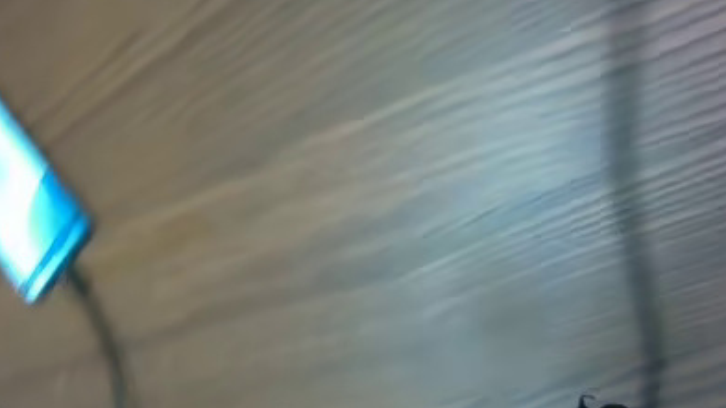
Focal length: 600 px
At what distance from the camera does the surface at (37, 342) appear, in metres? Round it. 0.41 m.
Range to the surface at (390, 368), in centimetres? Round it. 33 cm.
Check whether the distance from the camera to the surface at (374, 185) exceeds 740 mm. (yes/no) No.
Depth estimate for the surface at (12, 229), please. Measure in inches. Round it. 16 in.
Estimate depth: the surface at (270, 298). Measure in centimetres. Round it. 35 cm.
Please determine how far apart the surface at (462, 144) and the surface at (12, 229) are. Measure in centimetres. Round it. 32 cm.
